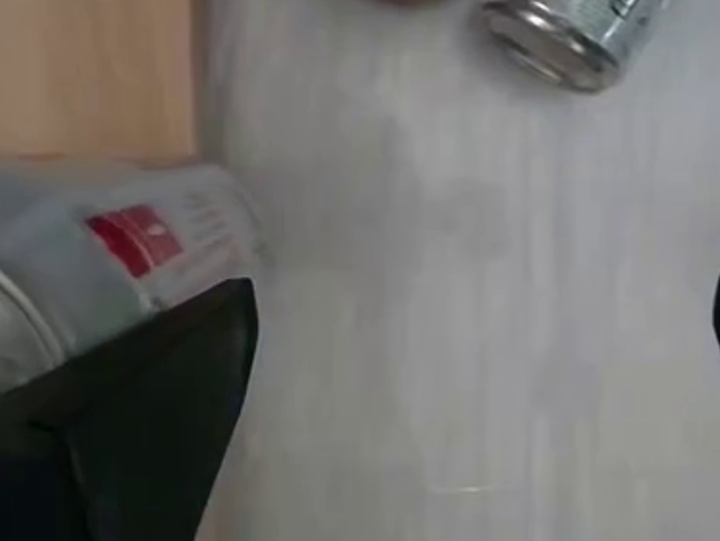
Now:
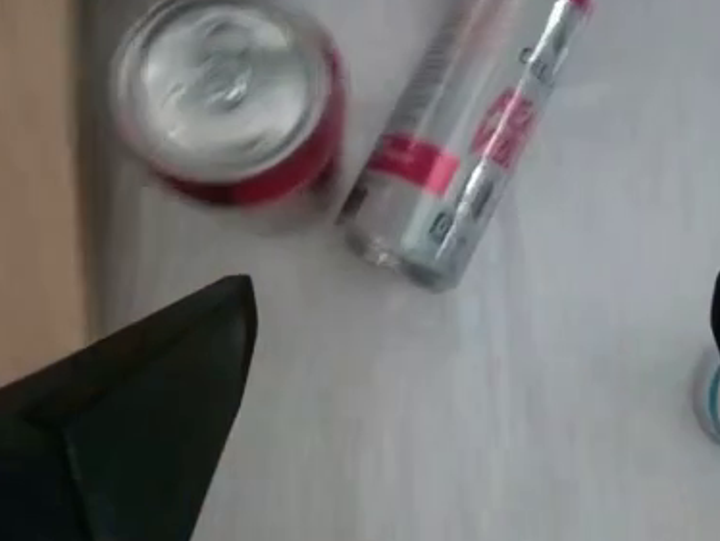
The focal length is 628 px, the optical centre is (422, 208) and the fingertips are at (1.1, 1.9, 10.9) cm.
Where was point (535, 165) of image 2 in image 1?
out of view
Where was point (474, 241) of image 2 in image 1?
[654, 26]
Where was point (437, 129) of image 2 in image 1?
out of view
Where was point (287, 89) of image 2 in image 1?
out of view
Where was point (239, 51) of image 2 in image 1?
out of view
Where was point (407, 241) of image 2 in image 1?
[579, 10]
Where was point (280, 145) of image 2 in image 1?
out of view
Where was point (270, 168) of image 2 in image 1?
out of view
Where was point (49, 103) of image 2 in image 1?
out of view
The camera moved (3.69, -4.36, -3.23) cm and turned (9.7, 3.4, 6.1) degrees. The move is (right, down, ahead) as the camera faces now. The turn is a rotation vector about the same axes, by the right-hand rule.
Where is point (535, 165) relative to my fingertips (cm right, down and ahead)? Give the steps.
In image 1: out of view, so can't triangulate
Estimated depth ≈ 30.3 cm
Right of the camera = (x - centre x) * depth / focal length = (535 - 422) * 30.3 / 628 = 5.5 cm
Down from the camera = (y - centre y) * depth / focal length = (165 - 208) * 30.3 / 628 = -2.1 cm
From the fingertips = (right, down, depth) - fingertips = (5.5, -2.1, 30.3) - (1.1, 1.9, 10.9) = (4.4, -4.0, 19.4) cm
Between the fingers? no
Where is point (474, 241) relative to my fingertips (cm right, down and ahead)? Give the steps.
In image 1: (654, 26)
Lens distortion: small
Corrected for the turn = (654, 26) rotated by (-9.7, -3.4, -6.1) degrees = (591, 119)
Disparity in y = 119 - 241 = -122 px
Pixels from centre = 119 - 208 = -89 px
Depth = (focal length * move down - pixels from centre * move ahead) / disparity = (628 * (-4.36) - (-89) * (-3.23)) / (-122) = (-2738.08 - 287.47) / (-122) = -3025.55 / (-122) = 24.8 cm
Right of the camera = (x - centre x) * depth / focal length = (474 - 422) * 24.8 / 628 = 2.1 cm
Down from the camera = (y - centre y) * depth / focal length = (241 - 208) * 24.8 / 628 = 1.3 cm
From the fingertips = (right, down, depth) - fingertips = (2.1, 1.3, 24.8) - (1.1, 1.9, 10.9) = (1.0, -0.6, 13.9) cm
Between the fingers? no
